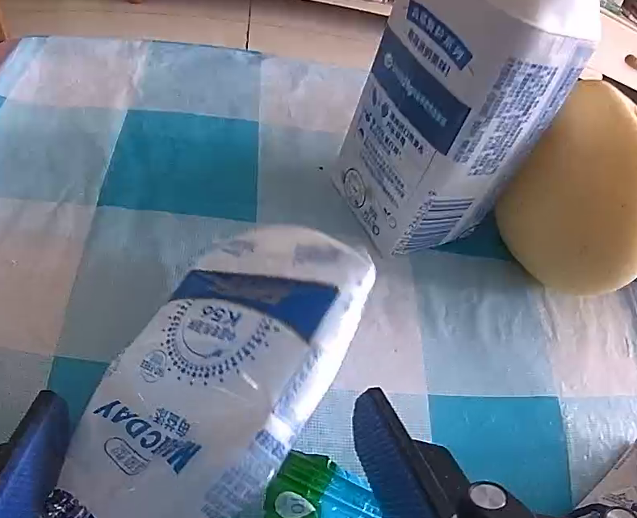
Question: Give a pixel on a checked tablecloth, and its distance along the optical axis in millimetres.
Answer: 148,174, 168 millimeters

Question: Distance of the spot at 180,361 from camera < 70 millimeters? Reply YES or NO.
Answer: NO

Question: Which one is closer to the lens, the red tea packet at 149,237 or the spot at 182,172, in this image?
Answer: Not in this picture

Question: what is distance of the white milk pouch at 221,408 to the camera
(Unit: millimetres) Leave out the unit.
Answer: 104

